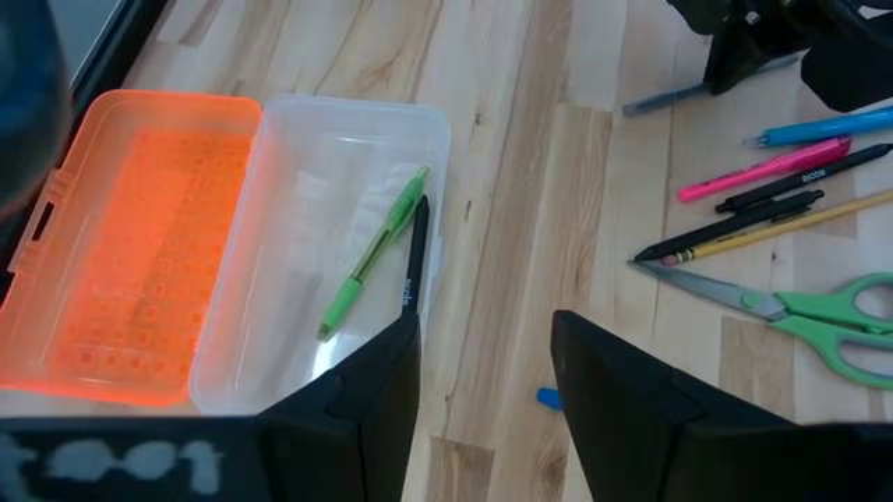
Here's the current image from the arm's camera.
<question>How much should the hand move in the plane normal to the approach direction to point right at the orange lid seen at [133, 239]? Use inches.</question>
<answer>Left: 9.5 inches, down: 1.8 inches</answer>
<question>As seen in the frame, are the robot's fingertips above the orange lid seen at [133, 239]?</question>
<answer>No</answer>
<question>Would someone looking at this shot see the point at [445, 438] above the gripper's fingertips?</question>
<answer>No</answer>
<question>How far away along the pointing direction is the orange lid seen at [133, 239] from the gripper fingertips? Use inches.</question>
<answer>Approx. 8.4 inches</answer>
